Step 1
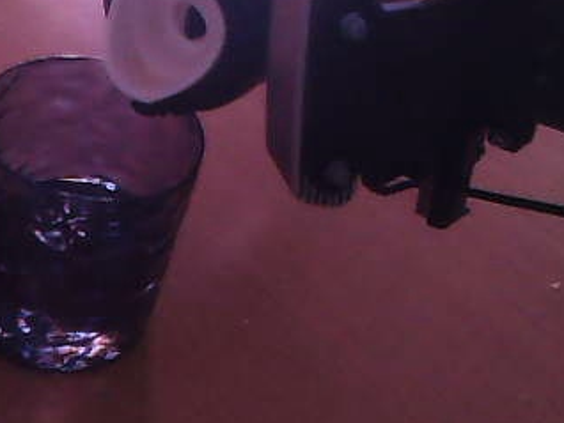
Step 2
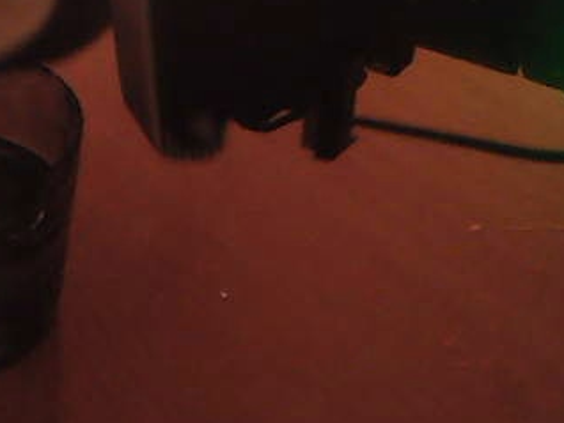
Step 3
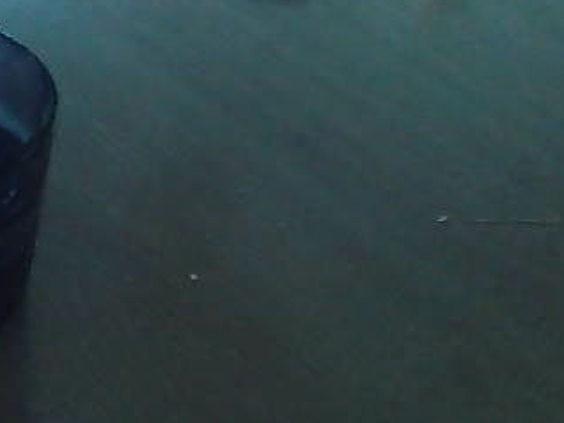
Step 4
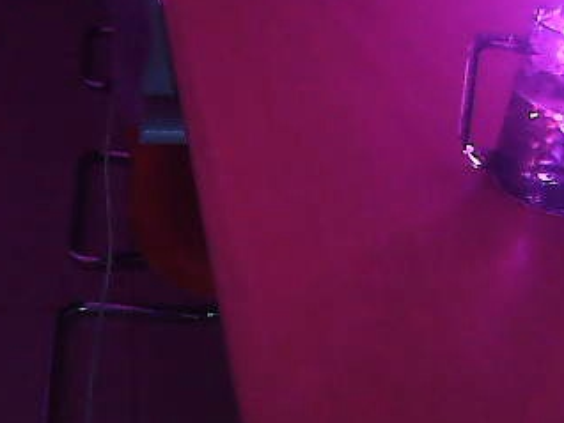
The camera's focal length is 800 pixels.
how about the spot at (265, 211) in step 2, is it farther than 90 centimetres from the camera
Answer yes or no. no
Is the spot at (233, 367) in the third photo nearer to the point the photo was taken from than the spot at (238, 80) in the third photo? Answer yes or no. yes
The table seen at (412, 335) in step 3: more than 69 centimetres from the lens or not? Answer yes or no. no
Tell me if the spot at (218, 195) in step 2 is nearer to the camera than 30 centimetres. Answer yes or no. no
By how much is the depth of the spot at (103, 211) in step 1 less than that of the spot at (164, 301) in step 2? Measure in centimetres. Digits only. 8.8
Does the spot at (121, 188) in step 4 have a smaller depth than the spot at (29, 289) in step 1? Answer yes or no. no
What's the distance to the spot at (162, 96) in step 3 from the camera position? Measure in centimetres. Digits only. 42.4
